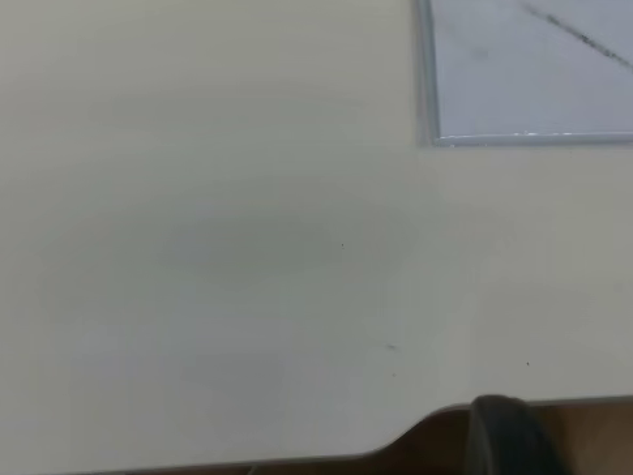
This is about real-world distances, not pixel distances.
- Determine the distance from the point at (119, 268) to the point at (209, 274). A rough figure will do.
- 5 centimeters
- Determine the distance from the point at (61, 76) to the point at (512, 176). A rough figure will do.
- 30 centimeters
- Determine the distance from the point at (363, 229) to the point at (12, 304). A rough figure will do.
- 22 centimeters
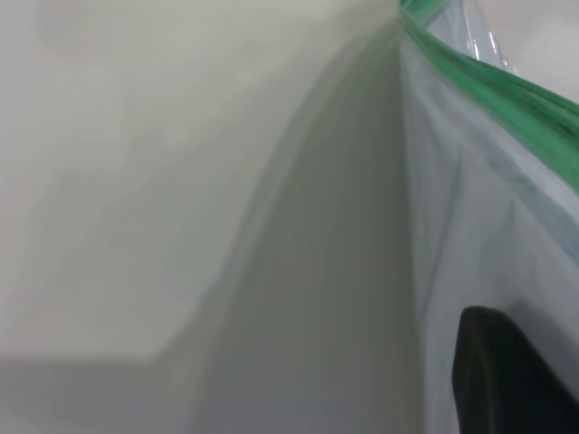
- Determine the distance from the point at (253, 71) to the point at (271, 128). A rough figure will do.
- 3 centimeters
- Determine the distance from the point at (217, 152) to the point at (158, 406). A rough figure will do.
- 11 centimeters
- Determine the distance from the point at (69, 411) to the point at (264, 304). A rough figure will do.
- 8 centimeters
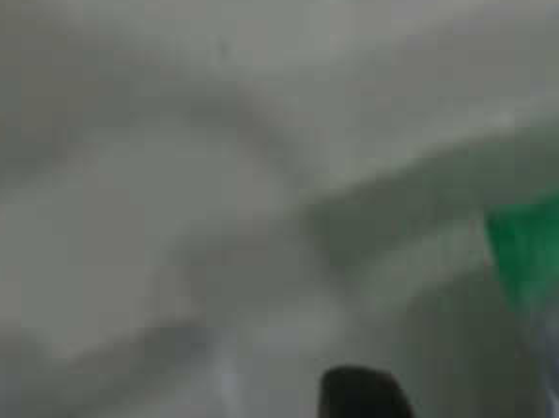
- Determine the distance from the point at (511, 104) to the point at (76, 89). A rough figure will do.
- 7 centimeters
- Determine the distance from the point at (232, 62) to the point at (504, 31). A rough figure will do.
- 5 centimeters
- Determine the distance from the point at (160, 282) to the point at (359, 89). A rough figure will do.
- 4 centimeters
